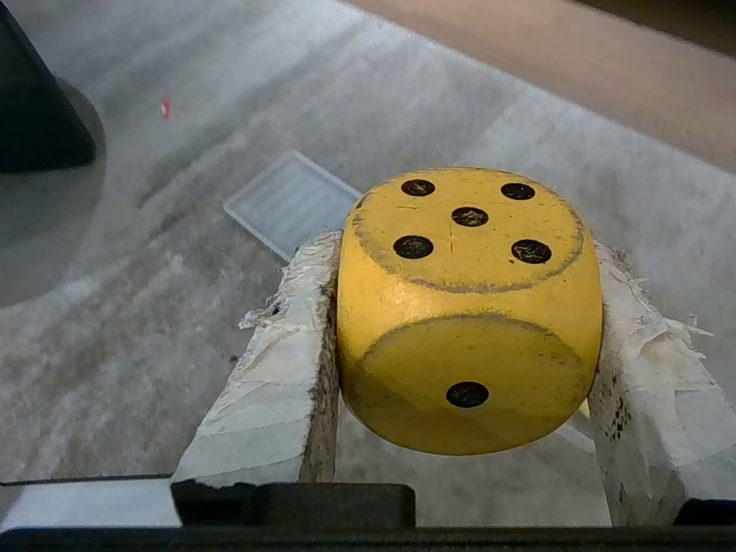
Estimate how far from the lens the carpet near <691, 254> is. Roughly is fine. 0.76m
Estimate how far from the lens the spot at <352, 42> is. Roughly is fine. 1.18m
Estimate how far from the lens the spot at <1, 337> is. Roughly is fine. 0.90m
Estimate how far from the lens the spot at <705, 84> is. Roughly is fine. 0.94m
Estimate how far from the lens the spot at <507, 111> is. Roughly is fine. 0.98m
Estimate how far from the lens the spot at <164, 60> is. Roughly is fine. 1.26m
